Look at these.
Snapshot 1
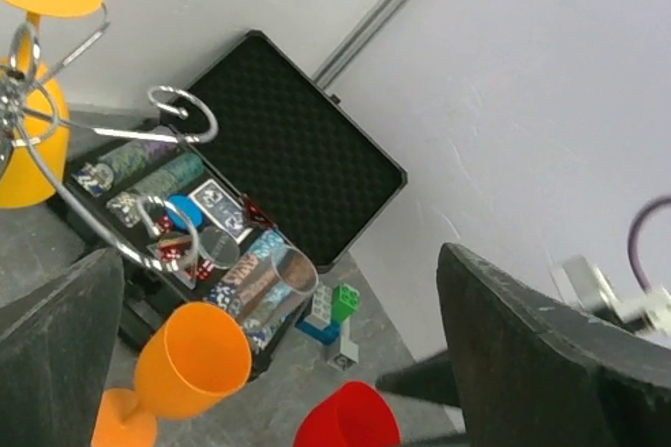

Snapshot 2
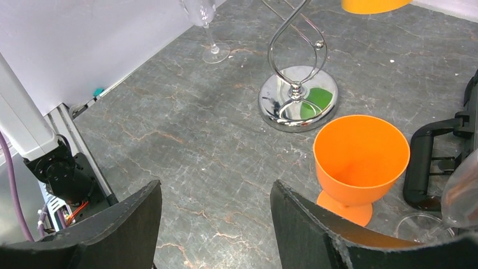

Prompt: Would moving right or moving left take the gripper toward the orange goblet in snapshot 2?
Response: Right.

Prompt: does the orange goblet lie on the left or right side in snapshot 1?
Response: Left.

